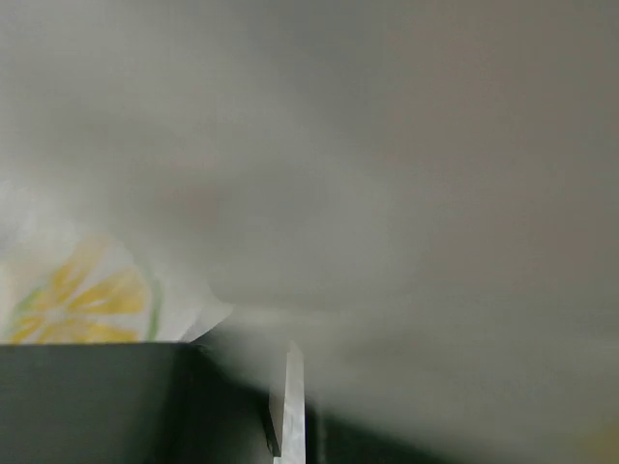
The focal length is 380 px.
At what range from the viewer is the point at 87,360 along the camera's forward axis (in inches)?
1.32

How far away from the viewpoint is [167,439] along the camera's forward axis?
0.133ft

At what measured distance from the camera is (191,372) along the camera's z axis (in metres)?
0.043

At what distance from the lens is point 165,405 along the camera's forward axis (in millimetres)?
40

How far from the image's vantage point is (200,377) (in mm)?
44

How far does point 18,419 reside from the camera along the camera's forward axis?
0.030m

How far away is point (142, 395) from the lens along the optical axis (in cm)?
3.4

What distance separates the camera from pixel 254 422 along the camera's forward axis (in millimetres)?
75

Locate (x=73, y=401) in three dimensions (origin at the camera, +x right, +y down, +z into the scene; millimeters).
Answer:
(-20, 14, 31)

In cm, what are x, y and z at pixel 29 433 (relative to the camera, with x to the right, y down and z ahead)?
(-2.2, 1.5, 2.9)

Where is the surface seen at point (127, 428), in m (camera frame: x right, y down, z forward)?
(-0.016, 0.016, 0.032)

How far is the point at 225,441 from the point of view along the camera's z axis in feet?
0.204
